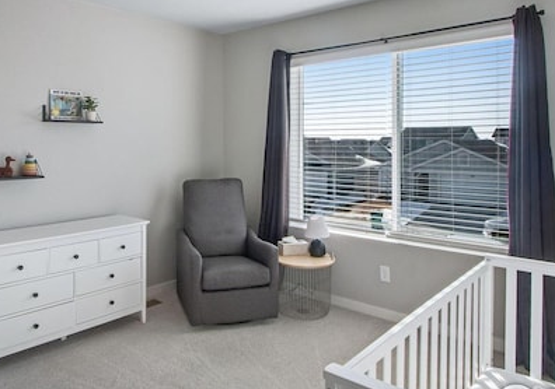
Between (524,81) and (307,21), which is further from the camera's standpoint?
(307,21)

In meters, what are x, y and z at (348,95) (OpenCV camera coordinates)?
(0.58, -0.83, 3.75)

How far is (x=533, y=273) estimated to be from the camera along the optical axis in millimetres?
2366

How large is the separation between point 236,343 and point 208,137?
207 centimetres

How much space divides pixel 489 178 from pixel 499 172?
7 cm

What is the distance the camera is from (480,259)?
3237 millimetres

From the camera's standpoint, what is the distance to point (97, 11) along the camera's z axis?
10.6 ft

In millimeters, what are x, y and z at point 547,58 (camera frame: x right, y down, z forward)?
(1620, -844, 2881)

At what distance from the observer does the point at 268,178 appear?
157 inches

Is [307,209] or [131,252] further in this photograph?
[307,209]

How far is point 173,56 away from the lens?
3902 mm

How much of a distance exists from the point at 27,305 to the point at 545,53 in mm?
3510

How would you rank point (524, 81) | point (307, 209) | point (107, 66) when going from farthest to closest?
point (307, 209)
point (107, 66)
point (524, 81)

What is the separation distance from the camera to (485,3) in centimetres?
304

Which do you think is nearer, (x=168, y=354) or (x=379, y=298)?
(x=168, y=354)

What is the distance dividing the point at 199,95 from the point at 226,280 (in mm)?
1906

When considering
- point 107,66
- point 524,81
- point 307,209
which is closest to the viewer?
point 524,81

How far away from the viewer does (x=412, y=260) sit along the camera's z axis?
3.48 meters

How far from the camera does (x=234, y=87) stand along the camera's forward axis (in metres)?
4.34

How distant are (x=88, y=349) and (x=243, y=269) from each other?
3.84ft

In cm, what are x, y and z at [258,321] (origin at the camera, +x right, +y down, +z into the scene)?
(-16, 95, 344)

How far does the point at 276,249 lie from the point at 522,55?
6.69 feet

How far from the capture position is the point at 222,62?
4393 mm
